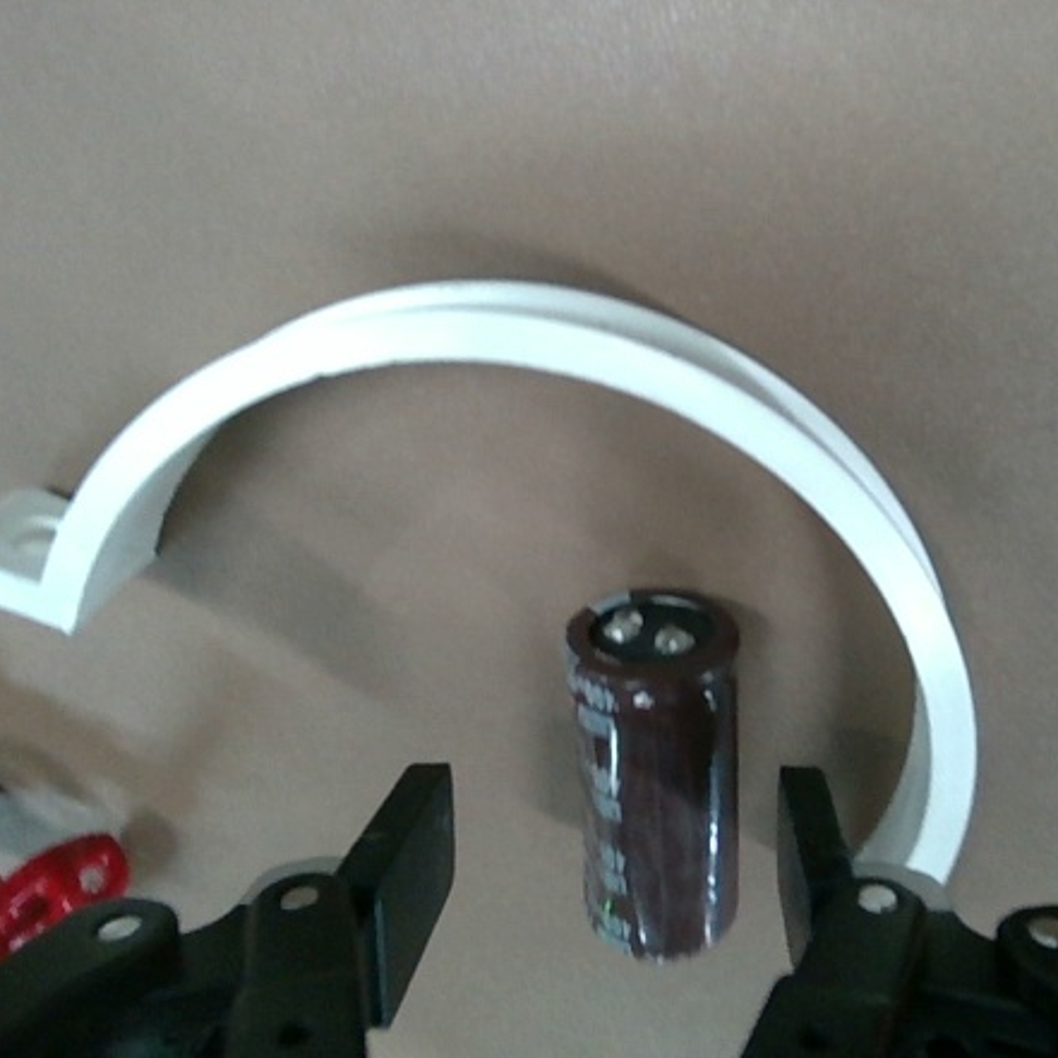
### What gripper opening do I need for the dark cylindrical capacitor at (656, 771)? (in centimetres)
The dark cylindrical capacitor at (656, 771): about 2.7 centimetres.

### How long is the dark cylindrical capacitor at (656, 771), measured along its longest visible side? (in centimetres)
Estimated 6.6 centimetres.

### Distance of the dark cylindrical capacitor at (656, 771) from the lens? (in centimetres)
It's roughly 15.1 centimetres from the lens.

